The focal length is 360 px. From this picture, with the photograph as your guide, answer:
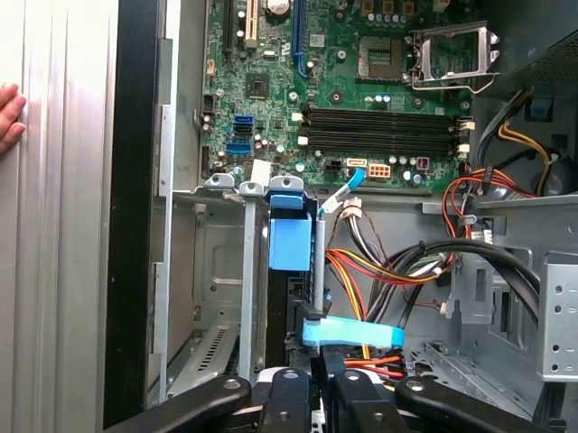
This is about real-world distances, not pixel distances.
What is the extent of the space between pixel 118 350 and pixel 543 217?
26.2cm

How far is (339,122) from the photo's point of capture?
320 mm

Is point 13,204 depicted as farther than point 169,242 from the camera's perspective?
Yes

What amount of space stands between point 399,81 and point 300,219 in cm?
20.9

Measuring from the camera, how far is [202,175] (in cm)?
32.4

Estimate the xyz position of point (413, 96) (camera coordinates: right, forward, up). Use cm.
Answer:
(11.4, 32.5, 11.4)

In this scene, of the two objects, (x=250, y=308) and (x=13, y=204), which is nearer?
(x=250, y=308)

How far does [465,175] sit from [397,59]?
122 millimetres

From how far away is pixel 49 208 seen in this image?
1.105 feet

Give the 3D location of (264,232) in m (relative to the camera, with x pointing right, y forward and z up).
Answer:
(-0.013, 0.192, -0.006)

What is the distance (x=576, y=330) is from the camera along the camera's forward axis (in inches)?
7.17

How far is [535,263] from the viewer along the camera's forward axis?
0.778ft

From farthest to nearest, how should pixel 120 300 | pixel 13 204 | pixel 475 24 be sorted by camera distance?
pixel 13 204
pixel 475 24
pixel 120 300

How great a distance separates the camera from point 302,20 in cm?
32.1

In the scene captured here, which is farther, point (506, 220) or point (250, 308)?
point (506, 220)

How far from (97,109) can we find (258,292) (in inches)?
10.42

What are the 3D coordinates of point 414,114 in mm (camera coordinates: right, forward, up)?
(113, 321, 97)

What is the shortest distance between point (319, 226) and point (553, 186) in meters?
0.27

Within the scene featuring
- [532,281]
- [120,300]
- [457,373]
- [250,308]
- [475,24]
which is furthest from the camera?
[475,24]

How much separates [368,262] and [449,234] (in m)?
0.09

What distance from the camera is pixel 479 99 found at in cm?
33.7

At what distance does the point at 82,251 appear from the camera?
0.34 m

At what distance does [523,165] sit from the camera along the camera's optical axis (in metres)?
0.34
